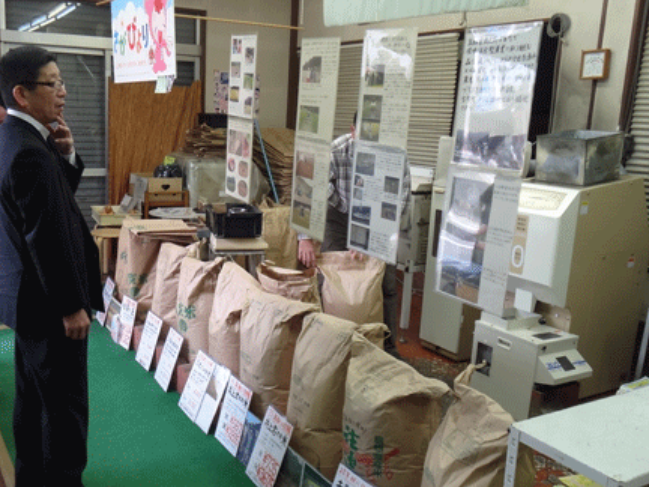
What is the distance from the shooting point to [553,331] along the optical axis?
3.51 metres

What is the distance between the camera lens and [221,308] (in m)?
3.10

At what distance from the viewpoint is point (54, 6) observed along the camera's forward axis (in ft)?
20.3

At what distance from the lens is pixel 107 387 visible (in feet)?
11.6

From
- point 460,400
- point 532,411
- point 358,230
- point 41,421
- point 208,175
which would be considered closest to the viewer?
point 460,400

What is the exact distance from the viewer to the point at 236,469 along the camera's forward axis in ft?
9.25

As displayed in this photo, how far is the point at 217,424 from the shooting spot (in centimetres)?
307

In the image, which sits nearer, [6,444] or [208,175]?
[6,444]

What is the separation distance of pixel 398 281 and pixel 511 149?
3.66 metres

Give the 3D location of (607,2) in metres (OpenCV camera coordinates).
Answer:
(1.70, -1.45, 4.27)

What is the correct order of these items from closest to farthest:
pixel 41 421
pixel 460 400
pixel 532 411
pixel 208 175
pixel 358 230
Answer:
pixel 460 400 < pixel 41 421 < pixel 358 230 < pixel 532 411 < pixel 208 175

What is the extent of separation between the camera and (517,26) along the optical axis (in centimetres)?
211

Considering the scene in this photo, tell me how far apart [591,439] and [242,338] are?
1.62 m

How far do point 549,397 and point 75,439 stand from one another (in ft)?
8.27

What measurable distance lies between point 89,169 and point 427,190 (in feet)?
12.5

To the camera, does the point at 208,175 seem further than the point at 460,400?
Yes

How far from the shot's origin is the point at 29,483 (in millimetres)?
2512

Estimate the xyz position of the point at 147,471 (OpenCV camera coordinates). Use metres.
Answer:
(-0.76, 0.99, 2.77)

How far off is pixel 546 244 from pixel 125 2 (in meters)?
2.92

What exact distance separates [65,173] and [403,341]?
9.38 ft

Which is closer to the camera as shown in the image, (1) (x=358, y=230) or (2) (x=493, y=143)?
(2) (x=493, y=143)

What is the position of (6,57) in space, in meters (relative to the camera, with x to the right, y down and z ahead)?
(-1.06, -0.62, 2.14)

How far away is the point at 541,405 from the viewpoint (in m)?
3.61
